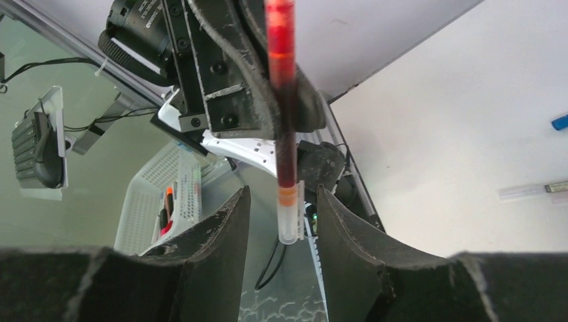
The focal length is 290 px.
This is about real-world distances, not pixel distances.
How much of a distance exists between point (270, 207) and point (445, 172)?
1.133ft

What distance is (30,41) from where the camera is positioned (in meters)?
0.525

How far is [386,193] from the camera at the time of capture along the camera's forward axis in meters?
0.481

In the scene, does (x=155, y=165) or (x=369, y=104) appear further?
(x=155, y=165)

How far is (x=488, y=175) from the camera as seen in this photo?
40.0 centimetres

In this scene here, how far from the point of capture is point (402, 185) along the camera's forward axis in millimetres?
471

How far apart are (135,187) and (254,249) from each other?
1.687 ft

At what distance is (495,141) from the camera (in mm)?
416

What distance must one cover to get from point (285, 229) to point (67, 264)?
13.3 cm

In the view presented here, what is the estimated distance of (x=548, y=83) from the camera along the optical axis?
0.411 metres

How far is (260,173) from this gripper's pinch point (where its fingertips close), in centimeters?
56.2

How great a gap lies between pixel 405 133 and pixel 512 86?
16.8cm

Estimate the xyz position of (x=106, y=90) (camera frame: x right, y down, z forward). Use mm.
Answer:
(-385, -152, 613)

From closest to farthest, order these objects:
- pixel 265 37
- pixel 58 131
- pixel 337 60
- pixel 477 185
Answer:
pixel 265 37
pixel 477 185
pixel 58 131
pixel 337 60

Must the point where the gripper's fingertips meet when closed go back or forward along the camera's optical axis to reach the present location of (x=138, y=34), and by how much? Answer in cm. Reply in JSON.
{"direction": "forward", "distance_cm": 6.9}

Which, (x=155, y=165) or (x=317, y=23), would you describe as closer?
(x=317, y=23)

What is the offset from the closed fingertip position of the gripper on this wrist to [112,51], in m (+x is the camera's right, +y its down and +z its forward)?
(-0.137, -0.103, 0.077)

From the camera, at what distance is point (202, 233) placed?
0.087 meters

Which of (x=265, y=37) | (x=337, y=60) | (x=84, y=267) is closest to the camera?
(x=84, y=267)

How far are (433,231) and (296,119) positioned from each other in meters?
0.379

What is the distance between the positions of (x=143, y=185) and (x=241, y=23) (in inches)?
35.18

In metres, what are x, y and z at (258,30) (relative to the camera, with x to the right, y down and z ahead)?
(-0.013, -0.063, 0.138)

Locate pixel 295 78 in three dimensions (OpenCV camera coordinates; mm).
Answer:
(3, -31, 108)

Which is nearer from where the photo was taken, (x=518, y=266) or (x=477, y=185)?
(x=518, y=266)

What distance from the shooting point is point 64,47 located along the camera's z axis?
0.535m

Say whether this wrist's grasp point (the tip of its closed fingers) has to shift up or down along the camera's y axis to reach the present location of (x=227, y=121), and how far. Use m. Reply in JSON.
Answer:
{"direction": "up", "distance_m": 0.040}

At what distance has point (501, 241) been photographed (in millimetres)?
355
